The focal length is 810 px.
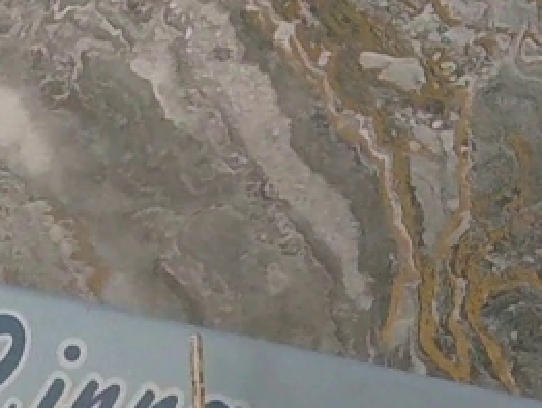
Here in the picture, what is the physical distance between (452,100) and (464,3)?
0.026 meters

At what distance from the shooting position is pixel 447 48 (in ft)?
0.651

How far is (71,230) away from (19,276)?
0.017 metres

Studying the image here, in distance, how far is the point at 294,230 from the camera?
0.189 metres

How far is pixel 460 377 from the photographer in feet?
0.573

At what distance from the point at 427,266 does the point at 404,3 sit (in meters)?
0.066

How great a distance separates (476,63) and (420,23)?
0.055 ft

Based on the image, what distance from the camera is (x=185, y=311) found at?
0.186 m

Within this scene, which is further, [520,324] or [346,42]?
[346,42]

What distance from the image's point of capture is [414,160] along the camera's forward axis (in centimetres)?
19.1

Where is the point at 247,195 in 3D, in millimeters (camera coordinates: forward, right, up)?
(193, -6, 2)

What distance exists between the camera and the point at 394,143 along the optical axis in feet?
0.632

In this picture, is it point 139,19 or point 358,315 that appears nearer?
point 358,315

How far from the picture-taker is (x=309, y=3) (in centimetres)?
20.7

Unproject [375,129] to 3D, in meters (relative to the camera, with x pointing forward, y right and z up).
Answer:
(0.195, 0.024, 0.017)

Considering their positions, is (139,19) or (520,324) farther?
(139,19)

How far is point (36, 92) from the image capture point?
0.688 feet

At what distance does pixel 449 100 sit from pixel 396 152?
18mm

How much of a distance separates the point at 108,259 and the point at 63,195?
0.021m

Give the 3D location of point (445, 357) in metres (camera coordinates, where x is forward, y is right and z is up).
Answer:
(0.176, 0.037, -0.033)

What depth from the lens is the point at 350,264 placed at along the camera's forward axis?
18.5 cm
